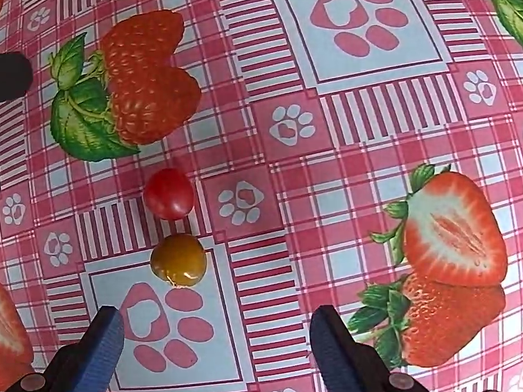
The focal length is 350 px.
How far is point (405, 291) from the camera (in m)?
0.131
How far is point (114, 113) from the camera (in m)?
0.162
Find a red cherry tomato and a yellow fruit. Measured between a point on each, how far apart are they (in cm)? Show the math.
Red cherry tomato: pixel (169, 193), depth ~ 13.8 cm
Yellow fruit: pixel (179, 259), depth ~ 13.7 cm
Gap in the image plane ~ 2.7 cm
Depth gap = 13.8 - 13.7 = 0.1 cm
Straight-line distance = sqrt(gap in the image plane**2 + depth gap**2) = sqrt(2.7**2 + 0.1**2) = 2.7 cm
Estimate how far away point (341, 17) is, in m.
0.137
